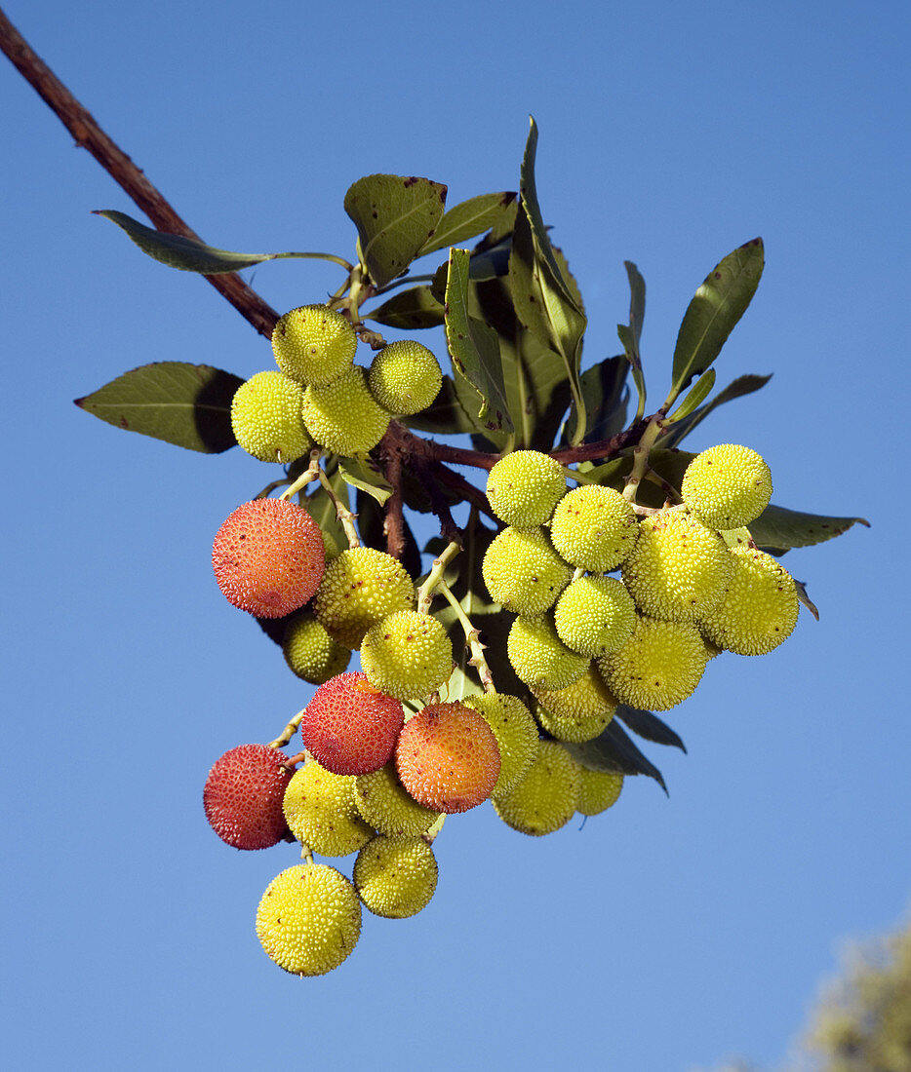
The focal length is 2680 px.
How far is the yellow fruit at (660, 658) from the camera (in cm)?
49.0
